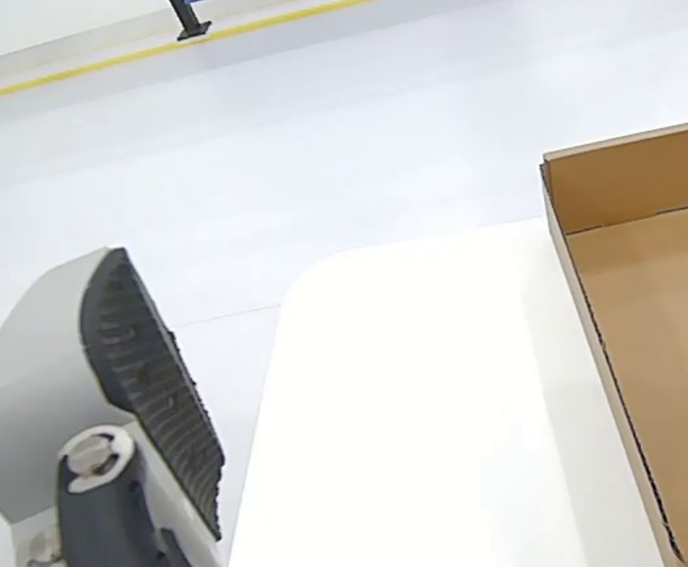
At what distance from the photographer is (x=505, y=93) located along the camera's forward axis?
181.6 cm

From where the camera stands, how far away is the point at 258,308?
1.534 meters

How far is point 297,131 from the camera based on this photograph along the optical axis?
2.009 m

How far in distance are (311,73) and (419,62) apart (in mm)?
389

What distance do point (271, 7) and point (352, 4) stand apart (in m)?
0.391

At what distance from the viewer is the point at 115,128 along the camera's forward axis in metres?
2.366

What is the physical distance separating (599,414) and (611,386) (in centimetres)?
5.0

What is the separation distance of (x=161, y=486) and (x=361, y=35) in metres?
2.444

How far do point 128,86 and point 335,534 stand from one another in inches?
101.21

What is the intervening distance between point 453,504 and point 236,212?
61.47 inches

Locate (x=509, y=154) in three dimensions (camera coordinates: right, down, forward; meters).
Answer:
(0.436, -0.342, 1.618)

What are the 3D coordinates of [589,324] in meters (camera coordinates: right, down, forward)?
(0.125, 0.021, 0.307)

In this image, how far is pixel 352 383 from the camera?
0.394 meters

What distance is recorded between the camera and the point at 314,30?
2.483 meters

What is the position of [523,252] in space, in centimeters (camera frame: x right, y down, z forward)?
(12.5, -2.1, 42.6)

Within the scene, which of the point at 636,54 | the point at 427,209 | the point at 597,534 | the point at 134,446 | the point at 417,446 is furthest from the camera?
the point at 636,54

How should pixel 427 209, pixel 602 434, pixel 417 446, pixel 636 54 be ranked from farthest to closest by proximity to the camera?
pixel 636 54, pixel 427 209, pixel 417 446, pixel 602 434

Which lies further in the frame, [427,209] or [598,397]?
[427,209]

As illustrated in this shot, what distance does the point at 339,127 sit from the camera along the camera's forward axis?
1950 mm

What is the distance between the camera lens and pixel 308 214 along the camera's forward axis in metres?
1.703

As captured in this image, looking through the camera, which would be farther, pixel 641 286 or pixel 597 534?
pixel 641 286

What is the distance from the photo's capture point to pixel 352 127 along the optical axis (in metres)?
1.928
